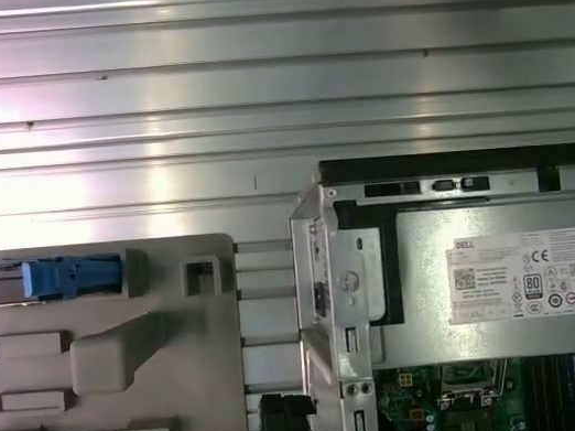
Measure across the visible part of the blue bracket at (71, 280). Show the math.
True size ≈ 2.4 cm
Edges: (71, 255), (72, 297)
Size in the image = √((72 − 71)² + (297 − 255)²) = 42 px
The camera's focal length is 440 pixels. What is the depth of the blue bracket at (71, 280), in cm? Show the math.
Distance from the camera = focal length × true size / size in the image = 440 × 2.4 / 42 = 25.1 cm
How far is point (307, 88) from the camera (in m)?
0.380
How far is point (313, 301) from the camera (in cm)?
35.3
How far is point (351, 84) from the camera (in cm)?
38.1
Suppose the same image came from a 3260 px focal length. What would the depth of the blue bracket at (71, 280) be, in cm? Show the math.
Distance from the camera = focal length × true size / size in the image = 3260 × 2.4 / 42 = 186.3 cm
